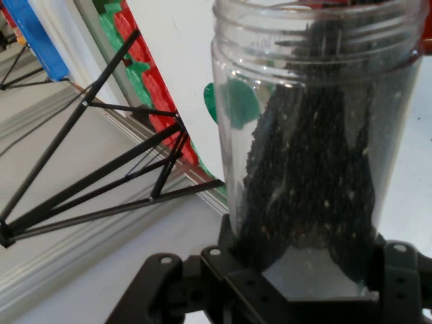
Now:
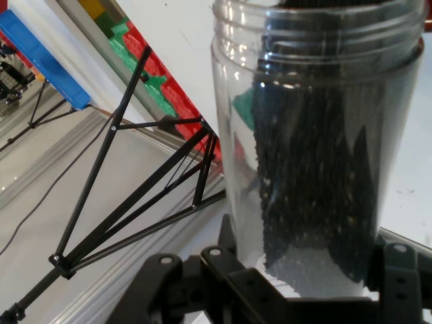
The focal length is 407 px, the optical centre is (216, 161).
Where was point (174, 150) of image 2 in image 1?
[142, 140]
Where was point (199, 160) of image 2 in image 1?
[165, 156]
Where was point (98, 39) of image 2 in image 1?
[89, 12]
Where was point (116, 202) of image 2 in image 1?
[73, 181]
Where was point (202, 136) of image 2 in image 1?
[173, 132]
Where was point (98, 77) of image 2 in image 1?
[81, 51]
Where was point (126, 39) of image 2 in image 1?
[117, 18]
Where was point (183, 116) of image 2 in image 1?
[159, 108]
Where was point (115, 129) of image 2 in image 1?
[86, 104]
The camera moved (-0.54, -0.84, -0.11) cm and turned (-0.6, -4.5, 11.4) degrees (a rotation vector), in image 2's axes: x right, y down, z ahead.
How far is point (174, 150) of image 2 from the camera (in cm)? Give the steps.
Same point in image 1: (142, 140)
Lens distortion: small
With the camera's turn undone = (142, 140) rotated by (0.6, 4.5, -11.4) degrees = (171, 148)
Disparity in x = 171 - 174 = -3 px, too small to triangulate
Depth by eye ≈ 146.7 cm
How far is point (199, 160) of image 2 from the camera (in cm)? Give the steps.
Same point in image 1: (165, 156)
Lens distortion: small
With the camera's turn undone = (165, 156) rotated by (0.6, 4.5, -11.4) degrees = (197, 159)
Disparity in x = 197 - 199 = -2 px, too small to triangulate
Depth by eye ≈ 127.8 cm
